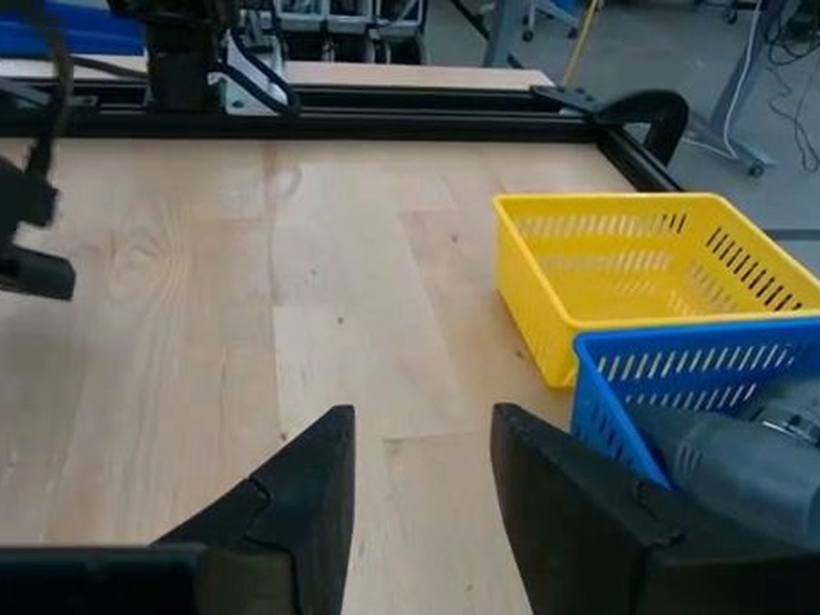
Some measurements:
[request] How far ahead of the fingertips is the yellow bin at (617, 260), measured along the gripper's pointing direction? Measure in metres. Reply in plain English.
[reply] Counting only the direction the gripper points, the yellow bin at (617, 260) is ahead of the jaw tips by 0.27 metres.
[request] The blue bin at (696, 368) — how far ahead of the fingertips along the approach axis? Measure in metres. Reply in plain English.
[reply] The forward distance from the fingertips along the approach axis to the blue bin at (696, 368) is 0.15 metres.
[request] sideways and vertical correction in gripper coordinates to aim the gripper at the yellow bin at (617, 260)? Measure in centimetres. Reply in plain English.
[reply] Aligning the claw with the yellow bin at (617, 260) in the tool frame takes 15 centimetres to the right and 3 centimetres down.
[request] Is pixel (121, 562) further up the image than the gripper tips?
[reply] No.
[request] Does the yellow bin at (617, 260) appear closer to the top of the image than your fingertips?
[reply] Yes.
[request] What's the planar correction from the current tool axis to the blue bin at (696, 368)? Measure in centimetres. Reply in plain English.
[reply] The alignment correction needed for the blue bin at (696, 368) in the gripper's frame is 15 centimetres to the right and 6 centimetres down.
